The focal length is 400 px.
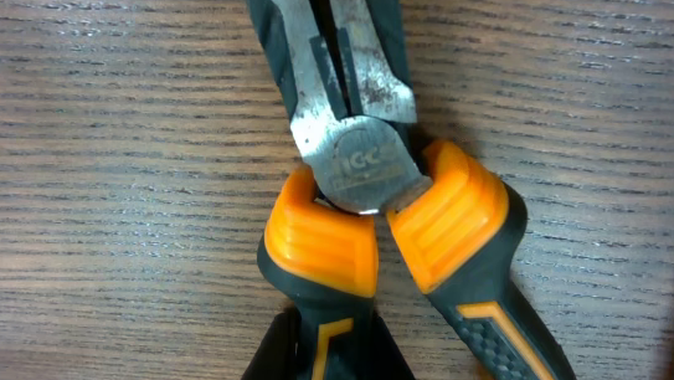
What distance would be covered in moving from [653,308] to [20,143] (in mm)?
140

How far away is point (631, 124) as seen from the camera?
7.2 cm

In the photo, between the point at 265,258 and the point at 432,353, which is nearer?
the point at 265,258

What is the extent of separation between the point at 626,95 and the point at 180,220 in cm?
8.7

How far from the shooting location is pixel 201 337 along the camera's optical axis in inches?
4.01

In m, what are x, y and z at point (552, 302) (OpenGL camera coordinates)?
(0.049, -0.026, -0.093)

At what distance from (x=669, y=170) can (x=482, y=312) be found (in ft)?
0.15

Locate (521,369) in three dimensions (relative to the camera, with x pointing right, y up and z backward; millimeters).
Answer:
(35, -34, -76)

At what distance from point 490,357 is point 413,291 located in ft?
0.07

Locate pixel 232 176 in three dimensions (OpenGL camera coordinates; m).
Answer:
(-0.021, 0.003, -0.080)

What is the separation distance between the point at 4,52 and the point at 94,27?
0.059 feet

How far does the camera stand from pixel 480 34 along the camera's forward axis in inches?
2.57

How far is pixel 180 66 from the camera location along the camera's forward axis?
6.9 centimetres

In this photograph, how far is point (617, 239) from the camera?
3.30 inches

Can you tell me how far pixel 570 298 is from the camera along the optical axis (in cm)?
9.2

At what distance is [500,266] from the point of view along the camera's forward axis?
69 millimetres

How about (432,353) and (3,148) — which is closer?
(3,148)

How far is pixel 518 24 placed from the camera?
0.06 meters

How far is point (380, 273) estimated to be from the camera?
9.0 cm

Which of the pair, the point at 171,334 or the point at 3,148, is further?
the point at 171,334

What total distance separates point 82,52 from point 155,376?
3.40 inches
